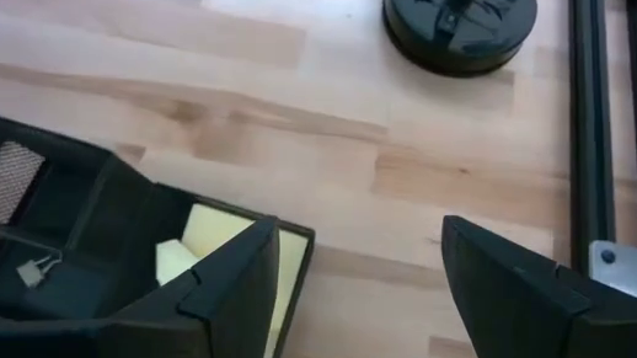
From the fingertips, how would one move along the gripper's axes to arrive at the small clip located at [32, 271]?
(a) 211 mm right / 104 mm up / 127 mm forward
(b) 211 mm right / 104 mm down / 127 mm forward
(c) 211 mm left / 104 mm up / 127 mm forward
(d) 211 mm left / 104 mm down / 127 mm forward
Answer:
(d)
